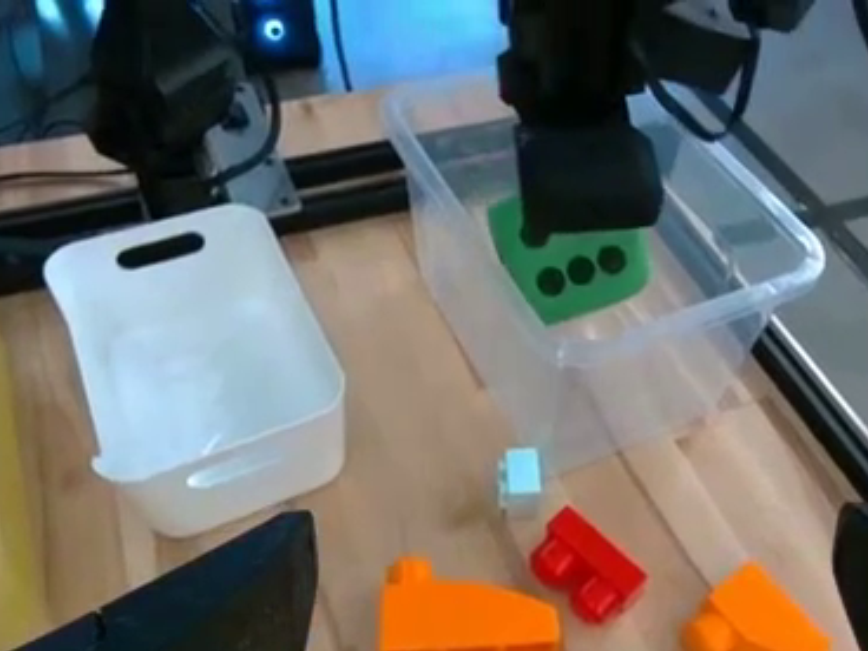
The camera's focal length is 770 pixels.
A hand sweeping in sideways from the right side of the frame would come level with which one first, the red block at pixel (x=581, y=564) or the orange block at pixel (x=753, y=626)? the orange block
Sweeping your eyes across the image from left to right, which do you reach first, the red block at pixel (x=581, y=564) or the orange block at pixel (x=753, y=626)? the red block
